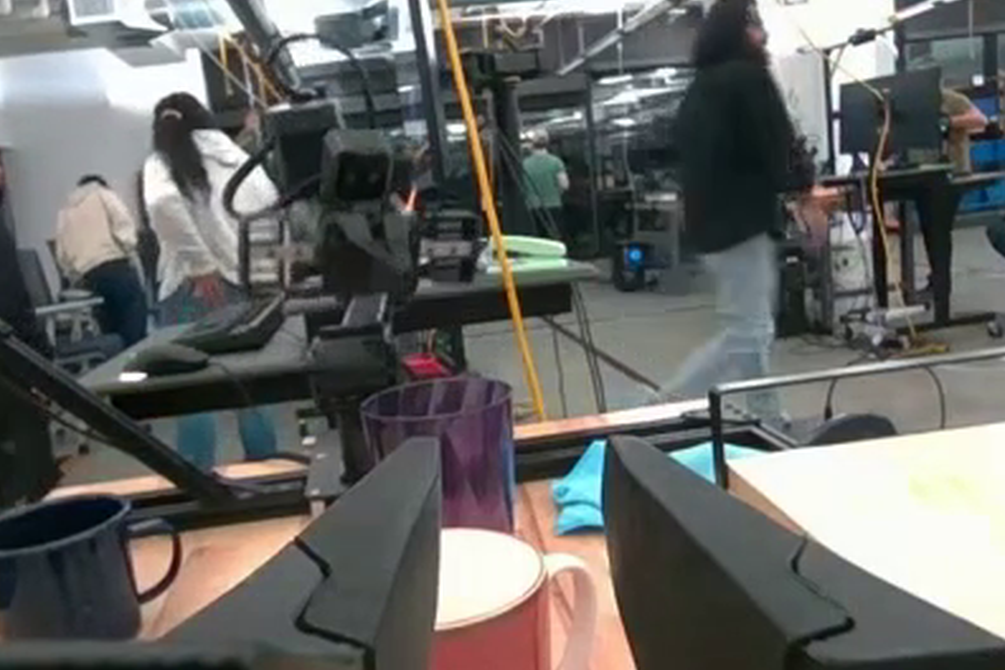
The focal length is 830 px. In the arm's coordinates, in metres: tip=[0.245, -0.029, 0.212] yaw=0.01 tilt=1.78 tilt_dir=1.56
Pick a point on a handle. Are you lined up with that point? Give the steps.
Handle: at (577, 653)
Going straight down, the gripper lands: below the picture
Offset right in the picture ~ 0.029 m
Offset up in the picture ~ 0.259 m
Picture right, in the arm's axes = (cos(yaw), sin(yaw)) = (cos(0.01), sin(0.01)) = (1.000, 0.010)
Picture up, in the arm's axes = (-sin(yaw), cos(yaw)) = (-0.010, 1.000)
Move = offset right * picture right + offset up * picture up = 0.029 * (1.000, 0.010) + 0.259 * (-0.010, 1.000) = (0.026, 0.259) m
Target = tip + move = (0.245, -0.029) + (0.026, 0.259) = (0.271, 0.230) m
Distance to move = sqrt(0.026**2 + 0.259**2) = 0.260 m
Lined up (within 0.02 m)? 0.260 >= 0.02, so no
